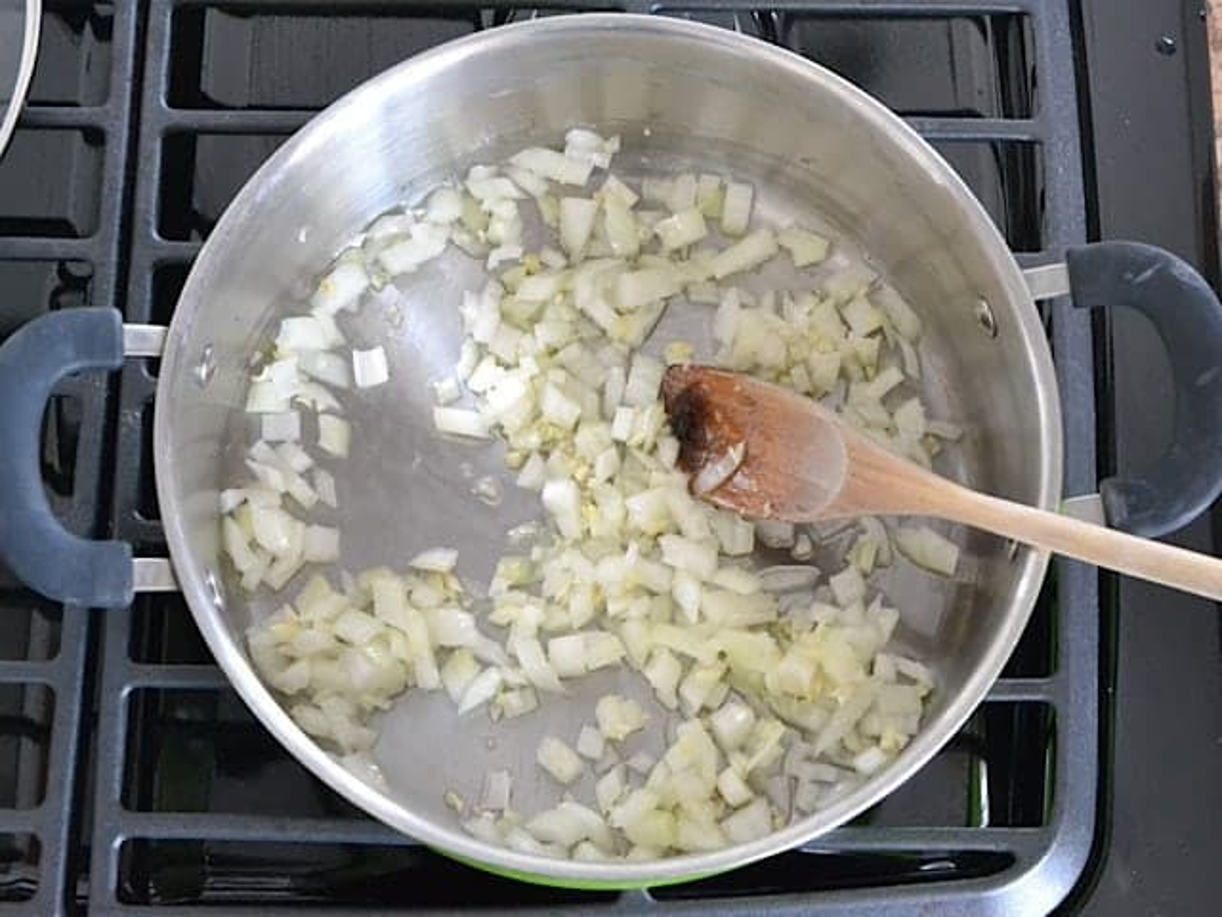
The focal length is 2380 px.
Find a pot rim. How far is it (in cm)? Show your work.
Position in the image: (682, 862)
Edge pixels: (369, 809), (881, 106)
Size in pixels = √((881 − 369)² + (809 − 106)²) = 870 px
Actual size ≈ 25.5 cm
Distance from the camera = focal length × actual size ÷ size in pixels = 2380 × 25.5 ÷ 870 = 69.8 cm
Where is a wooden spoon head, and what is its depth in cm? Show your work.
Position in the image: (755, 444)
Edge pixels: (663, 388), (839, 493)
Size in pixels = √((839 − 663)² + (493 − 388)²) = 205 px
Actual size ≈ 6.6 cm
Distance from the camera = focal length × actual size ÷ size in pixels = 2380 × 6.6 ÷ 205 = 76.6 cm
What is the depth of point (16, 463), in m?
0.689
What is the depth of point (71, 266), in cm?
77.4
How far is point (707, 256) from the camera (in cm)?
81.9
